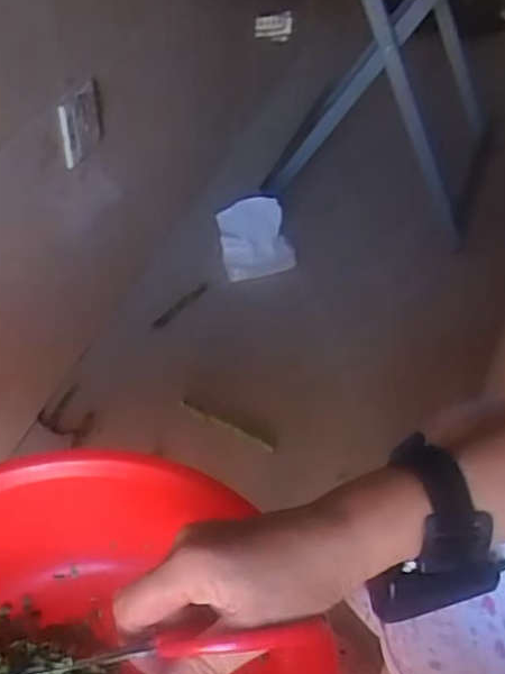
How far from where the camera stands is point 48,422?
1151 mm

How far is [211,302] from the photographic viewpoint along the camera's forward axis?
162.3 cm

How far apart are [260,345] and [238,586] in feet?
4.680

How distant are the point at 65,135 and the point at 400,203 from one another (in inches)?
49.12

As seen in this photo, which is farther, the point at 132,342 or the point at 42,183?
the point at 132,342

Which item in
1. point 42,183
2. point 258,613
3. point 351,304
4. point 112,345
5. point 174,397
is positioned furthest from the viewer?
point 351,304

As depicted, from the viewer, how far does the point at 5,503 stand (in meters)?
0.557

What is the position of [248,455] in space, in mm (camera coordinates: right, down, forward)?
(-7, 190, 1138)

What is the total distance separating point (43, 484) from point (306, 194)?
1321 millimetres

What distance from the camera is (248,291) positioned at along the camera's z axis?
1.664 m

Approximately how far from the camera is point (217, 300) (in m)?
1.638

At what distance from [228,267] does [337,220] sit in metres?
0.513

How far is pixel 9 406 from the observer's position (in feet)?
3.705

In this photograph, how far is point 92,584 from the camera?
60.5 cm

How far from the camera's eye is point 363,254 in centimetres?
219.8

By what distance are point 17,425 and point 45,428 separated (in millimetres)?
55

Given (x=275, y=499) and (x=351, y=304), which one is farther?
(x=351, y=304)

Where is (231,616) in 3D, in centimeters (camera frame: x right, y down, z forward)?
(-1.0, 13.3, 33.1)

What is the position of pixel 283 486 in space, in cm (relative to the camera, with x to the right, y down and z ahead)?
(4.8, 23.4, 110.9)

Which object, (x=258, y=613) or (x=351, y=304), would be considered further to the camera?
(x=351, y=304)

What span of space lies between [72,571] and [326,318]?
1.287 m

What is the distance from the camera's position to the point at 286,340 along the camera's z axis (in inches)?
70.98

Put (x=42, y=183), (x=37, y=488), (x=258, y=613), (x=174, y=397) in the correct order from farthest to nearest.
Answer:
(x=174, y=397), (x=42, y=183), (x=37, y=488), (x=258, y=613)
